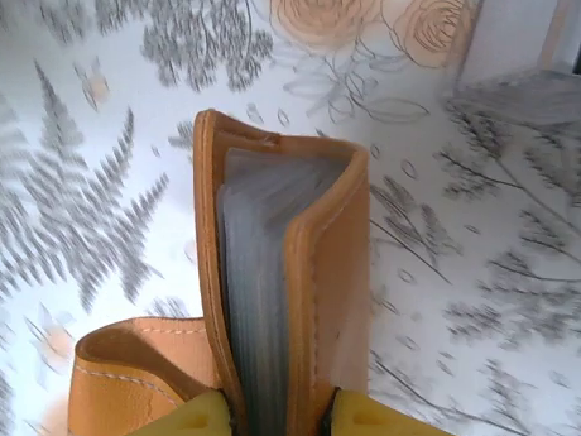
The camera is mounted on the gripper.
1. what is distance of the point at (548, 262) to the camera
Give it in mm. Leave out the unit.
167
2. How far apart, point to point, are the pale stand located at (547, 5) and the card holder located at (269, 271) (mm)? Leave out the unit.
112
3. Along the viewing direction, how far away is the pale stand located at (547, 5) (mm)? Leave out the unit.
139
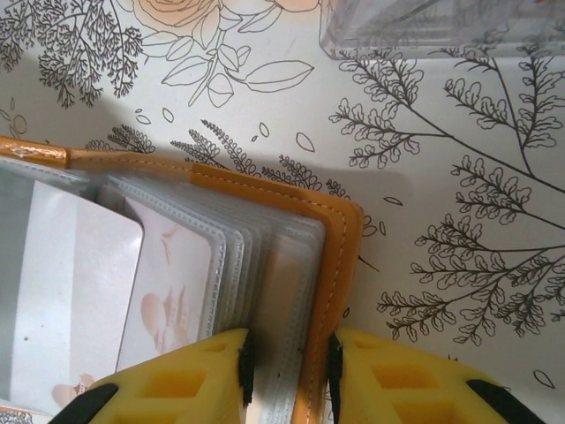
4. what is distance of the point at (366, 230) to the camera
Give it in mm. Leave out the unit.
96
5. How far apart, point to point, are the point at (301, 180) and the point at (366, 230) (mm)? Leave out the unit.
23
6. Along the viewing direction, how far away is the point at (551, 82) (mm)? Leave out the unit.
77
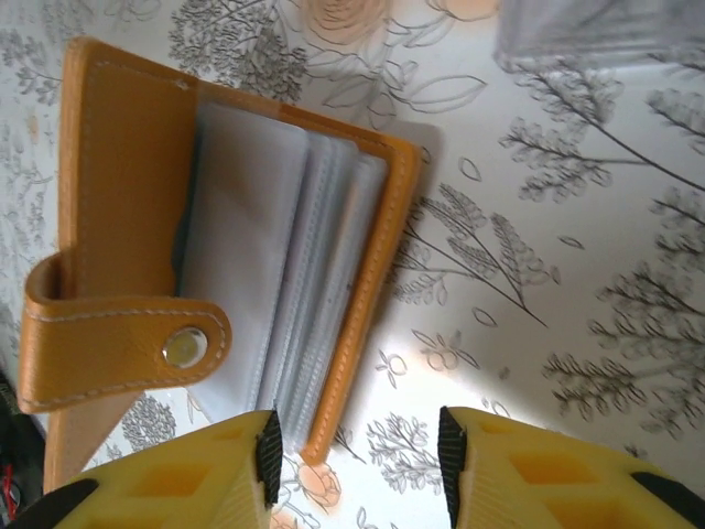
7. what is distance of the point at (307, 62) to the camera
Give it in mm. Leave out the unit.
134
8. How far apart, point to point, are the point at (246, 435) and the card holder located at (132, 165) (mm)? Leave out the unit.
67
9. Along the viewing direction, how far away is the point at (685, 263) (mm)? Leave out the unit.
83
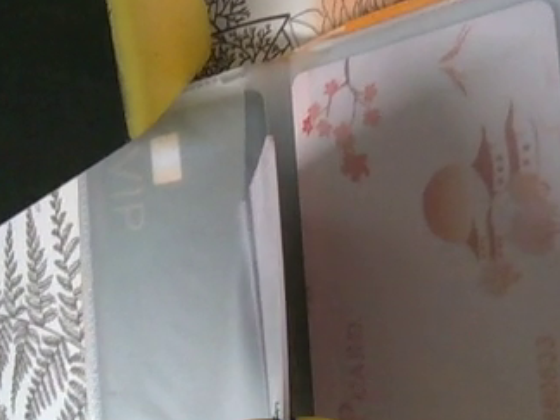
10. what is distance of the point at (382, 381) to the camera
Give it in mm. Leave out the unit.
120
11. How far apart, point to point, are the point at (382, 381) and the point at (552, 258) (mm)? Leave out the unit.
38
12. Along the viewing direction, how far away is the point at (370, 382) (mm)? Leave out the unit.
122
